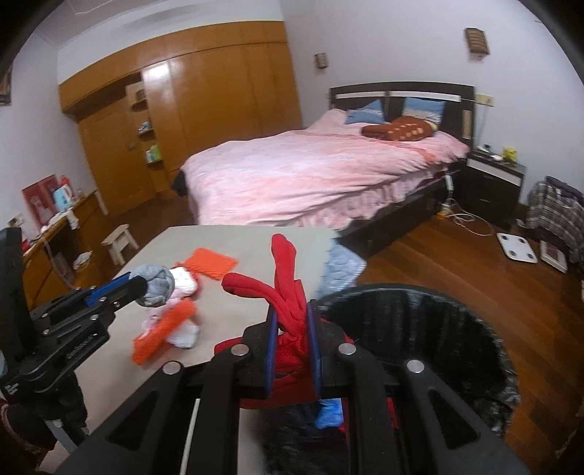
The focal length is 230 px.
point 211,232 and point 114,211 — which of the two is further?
point 114,211

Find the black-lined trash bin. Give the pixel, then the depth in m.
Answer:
[438,329], 0.294 m

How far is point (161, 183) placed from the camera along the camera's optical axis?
2910 millimetres

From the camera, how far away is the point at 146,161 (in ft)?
8.603

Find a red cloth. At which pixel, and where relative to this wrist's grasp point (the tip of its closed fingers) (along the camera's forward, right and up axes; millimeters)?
(288, 277), offset (-2, -3, 20)

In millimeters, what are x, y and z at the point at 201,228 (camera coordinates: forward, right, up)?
(642, -276, 63)

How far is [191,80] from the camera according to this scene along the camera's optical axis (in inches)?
87.17

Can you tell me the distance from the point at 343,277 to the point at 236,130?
10.444 feet

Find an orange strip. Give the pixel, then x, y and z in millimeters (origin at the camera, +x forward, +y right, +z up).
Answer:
(164, 332), at (278, -189, -124)

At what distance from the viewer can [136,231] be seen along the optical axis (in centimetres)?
220.6

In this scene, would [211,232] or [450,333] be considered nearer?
[450,333]

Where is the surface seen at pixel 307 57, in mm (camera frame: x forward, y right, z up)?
(2454, 237, 2873)

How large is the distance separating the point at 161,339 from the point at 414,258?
1.188 m

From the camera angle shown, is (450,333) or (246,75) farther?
(246,75)

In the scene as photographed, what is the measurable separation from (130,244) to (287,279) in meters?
2.296

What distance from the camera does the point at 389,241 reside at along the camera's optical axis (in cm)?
118.5

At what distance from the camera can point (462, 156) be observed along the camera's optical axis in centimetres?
126.1

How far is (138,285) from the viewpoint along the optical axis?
0.158 meters

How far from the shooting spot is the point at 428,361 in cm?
29.7

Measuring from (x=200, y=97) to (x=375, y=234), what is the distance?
9.796ft
